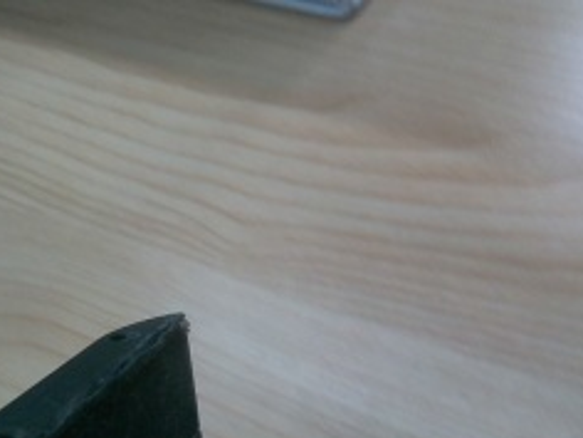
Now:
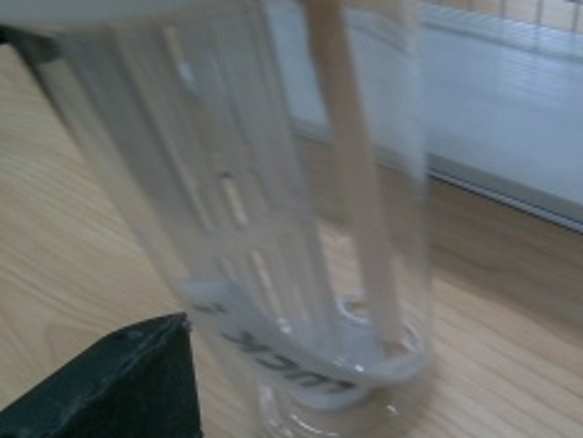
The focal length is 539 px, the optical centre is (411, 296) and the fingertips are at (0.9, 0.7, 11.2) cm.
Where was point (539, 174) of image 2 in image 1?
out of view
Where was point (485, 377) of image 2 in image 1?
[24, 111]
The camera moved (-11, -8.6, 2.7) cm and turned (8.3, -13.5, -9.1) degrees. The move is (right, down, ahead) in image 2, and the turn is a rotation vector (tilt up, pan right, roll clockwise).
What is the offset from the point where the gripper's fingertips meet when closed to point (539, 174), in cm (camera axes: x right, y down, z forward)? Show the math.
Match in image 1: out of view, so can't triangulate
Estimated depth ≈ 24.9 cm
Right of the camera = (x − centre x) × depth ÷ focal length = (539 − 411) × 24.9 ÷ 539 = 5.9 cm
Down from the camera = (y − centre y) × depth ÷ focal length = (174 − 296) × 24.9 ÷ 539 = -5.6 cm
Offset = (right, down, depth) − fingertips = (5.9, -5.6, 24.9) − (0.9, 0.7, 11.2) = (5.0, -6.3, 13.7) cm
Would the fingertips close on that exact spot? no
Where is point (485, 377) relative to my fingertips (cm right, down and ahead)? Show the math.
Match in image 1: (24, 111)
Lens distortion: small
Corrected for the turn = (24, 111) rotated by (-8.3, 13.5, 9.1) degrees = (224, 171)
Parallax in x = 224 − 485 = -261 px
Pixels from centre = 224 − 411 = -187 px
Depth = (focal length × move right − pixels from centre × move ahead) ÷ parallax = (539 × (-11) − (-187) × 2.7) ÷ (-261) = (-5929 − (-504.9)) ÷ (-261) = -5424.1 ÷ (-261) = 20.8 cm
Right of the camera = (x − centre x) × depth ÷ focal length = (485 − 411) × 20.8 ÷ 539 = 2.9 cm
Down from the camera = (y − centre y) × depth ÷ focal length = (377 − 296) × 20.8 ÷ 539 = 3.1 cm
Offset = (right, down, depth) − fingertips = (2.9, 3.1, 20.8) − (0.9, 0.7, 11.2) = (2.0, 2.4, 9.6) cm
Would the fingertips close on that exact spot? no
